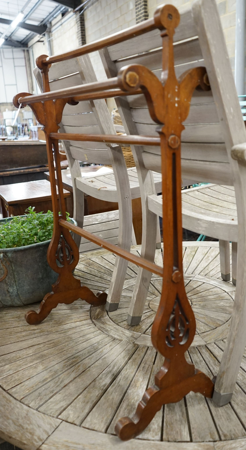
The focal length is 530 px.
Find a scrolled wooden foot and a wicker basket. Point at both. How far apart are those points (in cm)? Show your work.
Scrolled wooden foot: pixel (159, 400), depth ≈ 111.7 cm
Wicker basket: pixel (124, 149), depth ≈ 260.6 cm
Difference in the image plane ≈ 74.4 cm
Depth difference = 260.6 - 111.7 = 148.9 cm
Distance = sqrt(difference in the image plane^2 + depth difference^2) = sqrt(74.4^2 + 148.9^2) = 166.5 cm
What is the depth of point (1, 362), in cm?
131.1
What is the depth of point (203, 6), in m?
0.999
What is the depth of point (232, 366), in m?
1.156
